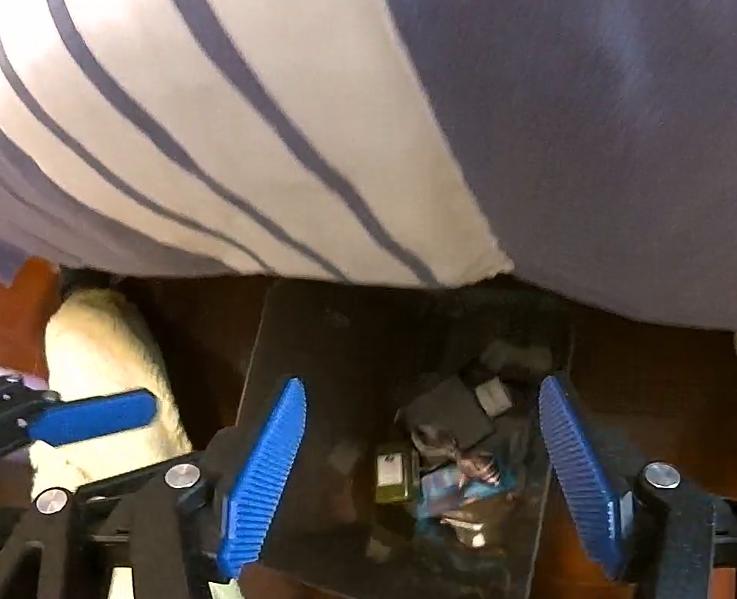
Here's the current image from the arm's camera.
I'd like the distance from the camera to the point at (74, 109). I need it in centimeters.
Its depth is about 13.8 centimeters.
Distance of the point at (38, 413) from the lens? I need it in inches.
6.1 inches.
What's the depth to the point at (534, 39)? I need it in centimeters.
About 7.6 centimeters from the camera.
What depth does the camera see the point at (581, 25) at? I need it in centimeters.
The depth is 6.9 centimeters.
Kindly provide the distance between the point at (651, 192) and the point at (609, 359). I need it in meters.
About 0.357 meters.
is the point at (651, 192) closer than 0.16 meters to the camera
Yes.
